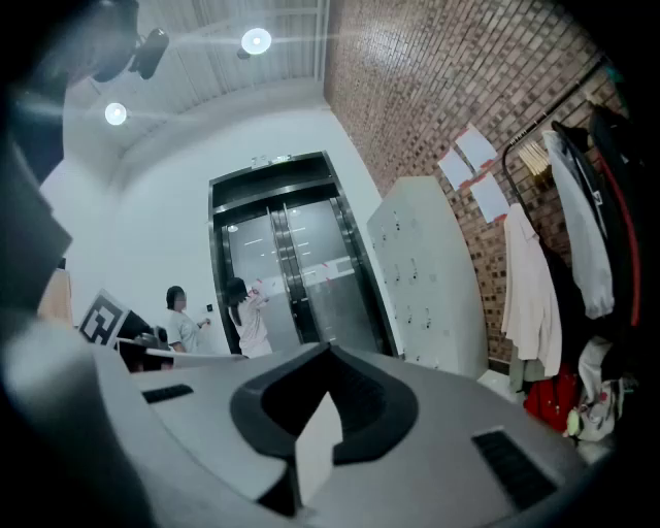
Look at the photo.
Input: Quick check: how far is the surface at 292,224 from the surface at 354,226? Reply in plain English.
Output: 2.9 ft
Input: 15 ft — is the surface at 292,224 closer than that to the camera? Reply YES or NO.
Output: YES
Input: What's the distance to the surface at 196,291 from the camera position? Reply in plain English.
Output: Around 5.5 ft.
Input: I'm wondering how far the surface at 383,134 is from the surface at 444,161. Reply in plain English.
Output: I get 3.5 ft.
